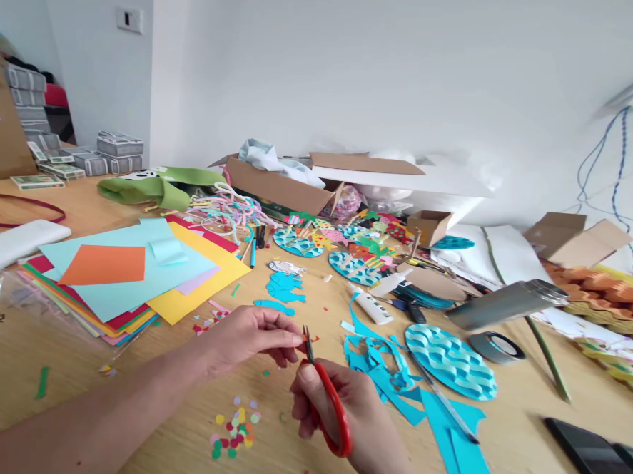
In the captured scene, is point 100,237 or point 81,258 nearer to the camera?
point 81,258

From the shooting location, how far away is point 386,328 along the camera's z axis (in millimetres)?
486

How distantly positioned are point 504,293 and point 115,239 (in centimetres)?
77.5

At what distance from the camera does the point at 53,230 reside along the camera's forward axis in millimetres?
281

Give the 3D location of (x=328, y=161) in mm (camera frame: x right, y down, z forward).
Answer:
(30, -336, 806)

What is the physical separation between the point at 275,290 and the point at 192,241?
0.720 feet

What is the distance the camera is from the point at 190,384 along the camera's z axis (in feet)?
0.59

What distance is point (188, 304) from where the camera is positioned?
0.31 meters

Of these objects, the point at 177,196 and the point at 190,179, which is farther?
the point at 190,179

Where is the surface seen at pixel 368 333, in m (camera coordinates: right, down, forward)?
(0.085, 0.232, 0.452)

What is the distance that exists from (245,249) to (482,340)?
525 mm

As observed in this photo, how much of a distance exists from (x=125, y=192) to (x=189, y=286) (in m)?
0.39

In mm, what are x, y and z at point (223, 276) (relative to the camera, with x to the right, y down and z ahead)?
(-172, 99, 390)

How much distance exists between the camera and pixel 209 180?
554 mm

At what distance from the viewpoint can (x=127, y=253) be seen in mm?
323

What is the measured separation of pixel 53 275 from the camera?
0.23 m

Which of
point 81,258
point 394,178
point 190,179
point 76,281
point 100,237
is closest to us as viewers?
point 76,281

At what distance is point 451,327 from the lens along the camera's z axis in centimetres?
60.0

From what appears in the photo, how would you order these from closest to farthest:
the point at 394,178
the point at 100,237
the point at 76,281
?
the point at 76,281
the point at 100,237
the point at 394,178

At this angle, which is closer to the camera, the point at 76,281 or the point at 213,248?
the point at 76,281

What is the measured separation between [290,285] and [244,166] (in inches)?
17.02

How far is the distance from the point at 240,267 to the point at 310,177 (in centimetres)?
39.9

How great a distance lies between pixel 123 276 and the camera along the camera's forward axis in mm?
284
